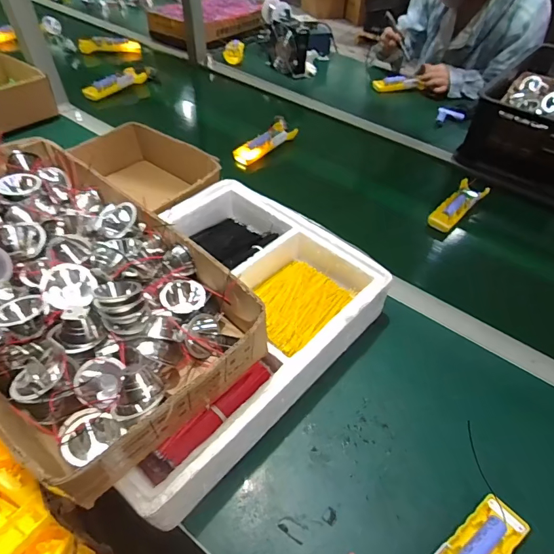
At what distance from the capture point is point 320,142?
1187 millimetres

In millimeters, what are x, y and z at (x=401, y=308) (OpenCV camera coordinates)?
(183, 47, 550)

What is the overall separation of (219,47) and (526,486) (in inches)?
48.70

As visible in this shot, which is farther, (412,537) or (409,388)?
(409,388)

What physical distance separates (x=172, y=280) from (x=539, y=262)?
2.546 ft

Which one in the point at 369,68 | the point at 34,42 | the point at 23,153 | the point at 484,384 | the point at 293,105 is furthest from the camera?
the point at 369,68

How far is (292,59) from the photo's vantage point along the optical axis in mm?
1103

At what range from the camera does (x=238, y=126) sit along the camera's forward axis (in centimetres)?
124.2

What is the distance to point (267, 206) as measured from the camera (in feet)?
1.97

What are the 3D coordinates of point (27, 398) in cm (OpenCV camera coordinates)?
(-20.4, 10.2, 32.6)

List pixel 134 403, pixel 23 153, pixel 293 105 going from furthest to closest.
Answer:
pixel 293 105
pixel 23 153
pixel 134 403

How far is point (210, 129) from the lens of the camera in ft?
4.07

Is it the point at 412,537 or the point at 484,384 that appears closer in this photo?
the point at 412,537

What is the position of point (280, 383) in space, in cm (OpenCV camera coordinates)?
(0.5, 11.2, 39.5)

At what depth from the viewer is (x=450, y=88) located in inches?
42.35

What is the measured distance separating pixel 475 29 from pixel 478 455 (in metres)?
1.13

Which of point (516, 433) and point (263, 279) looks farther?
point (263, 279)

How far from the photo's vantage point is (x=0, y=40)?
1181 millimetres

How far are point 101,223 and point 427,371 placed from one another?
429 millimetres

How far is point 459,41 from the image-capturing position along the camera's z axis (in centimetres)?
110.8

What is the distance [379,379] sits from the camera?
18.68 inches

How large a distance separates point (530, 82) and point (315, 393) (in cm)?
104.3

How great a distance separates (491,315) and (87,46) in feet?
4.39
